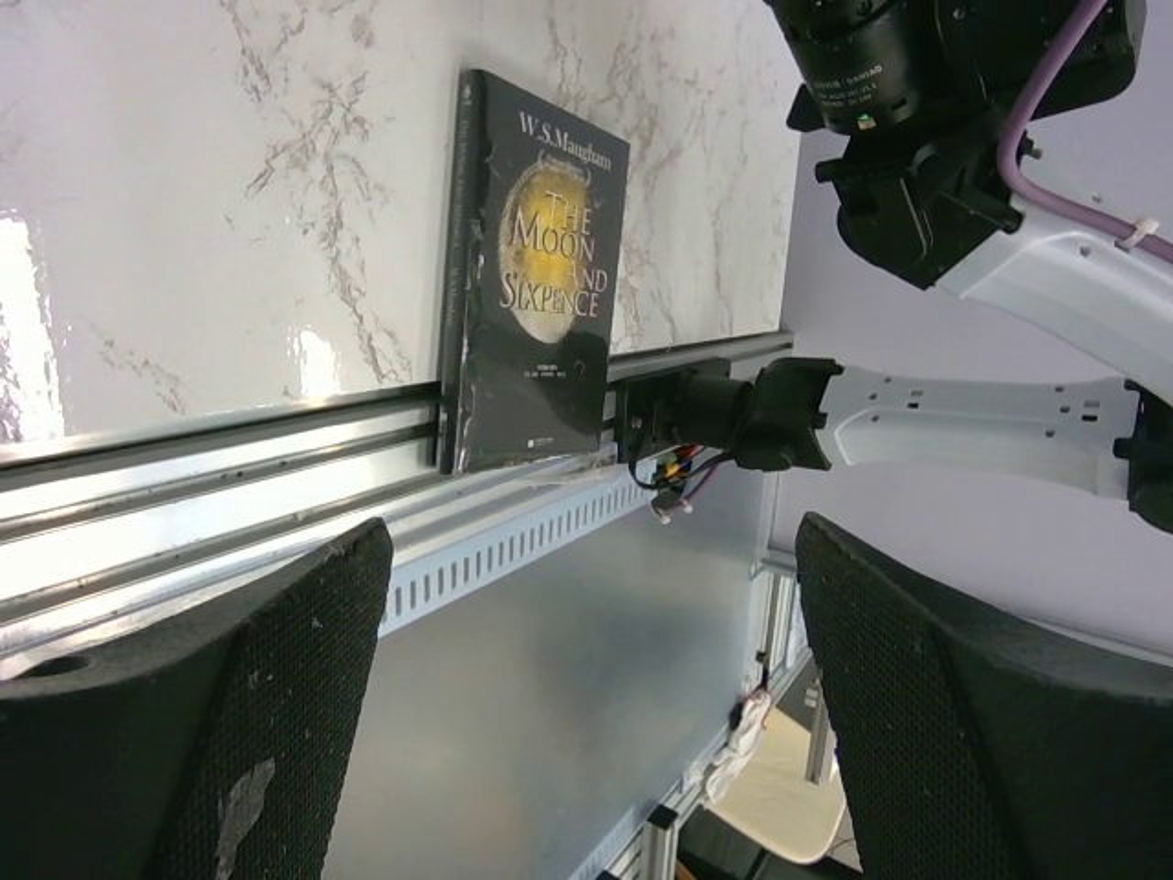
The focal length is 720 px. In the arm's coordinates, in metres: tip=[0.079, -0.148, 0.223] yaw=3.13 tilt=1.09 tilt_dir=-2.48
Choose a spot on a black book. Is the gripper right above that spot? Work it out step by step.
Black book: pixel (539, 175)
Spot straight below the gripper: (107, 399)
Offset right in the image ≈ 0.237 m
Offset up in the image ≈ 0.089 m
Image right, in the arm's axes = (cos(yaw), sin(yaw)) = (cos(3.13), sin(3.13)) = (-1.000, 0.012)
Image up, in the arm's axes = (-sin(yaw), cos(yaw)) = (-0.012, -1.000)
Move = offset right × image right + offset up × image up = 0.237 × (-1.000, 0.012) + 0.089 × (-0.012, -1.000) = (-0.238, -0.086) m
Target = tip + move = (0.079, -0.148) + (-0.238, -0.086) = (-0.159, -0.234) m
Distance to move = √((-0.238)² + (-0.086)²) = 0.253 m
Lined up (within 0.02 m)? 0.253 ≥ 0.02, so no
